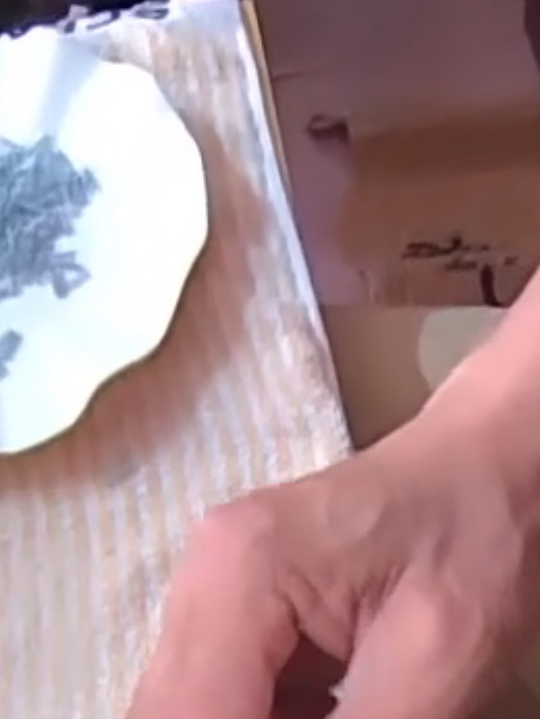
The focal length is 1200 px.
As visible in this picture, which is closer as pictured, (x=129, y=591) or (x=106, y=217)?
(x=129, y=591)

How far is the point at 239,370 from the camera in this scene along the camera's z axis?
412 mm

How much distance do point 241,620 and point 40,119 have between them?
27.4 centimetres

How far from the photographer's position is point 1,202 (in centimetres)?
44.9

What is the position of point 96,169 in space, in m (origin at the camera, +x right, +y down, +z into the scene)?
(-0.067, -0.073, 0.457)

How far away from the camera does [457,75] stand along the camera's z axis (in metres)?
1.16

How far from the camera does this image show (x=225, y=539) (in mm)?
267

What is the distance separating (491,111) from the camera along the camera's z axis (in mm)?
1140

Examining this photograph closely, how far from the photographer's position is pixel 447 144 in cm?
112.6

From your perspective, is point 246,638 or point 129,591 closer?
point 246,638

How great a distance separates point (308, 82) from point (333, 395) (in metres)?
0.75

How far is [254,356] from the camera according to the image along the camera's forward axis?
41.4 cm

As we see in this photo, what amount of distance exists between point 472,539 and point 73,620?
15.7 centimetres

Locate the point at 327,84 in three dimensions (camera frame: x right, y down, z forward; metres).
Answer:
(0.053, -0.256, 1.113)

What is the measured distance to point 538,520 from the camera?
274 mm

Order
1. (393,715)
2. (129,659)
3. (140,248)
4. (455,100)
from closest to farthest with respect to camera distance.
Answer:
1. (393,715)
2. (129,659)
3. (140,248)
4. (455,100)

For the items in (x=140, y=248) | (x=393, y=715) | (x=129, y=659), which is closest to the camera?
(x=393, y=715)

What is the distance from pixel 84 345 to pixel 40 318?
22mm

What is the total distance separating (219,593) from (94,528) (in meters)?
0.14

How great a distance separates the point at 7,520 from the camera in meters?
0.40

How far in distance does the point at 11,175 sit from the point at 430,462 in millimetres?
240

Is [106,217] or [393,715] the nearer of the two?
[393,715]

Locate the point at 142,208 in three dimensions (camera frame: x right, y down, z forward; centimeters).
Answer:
(-4.7, -5.6, 44.3)
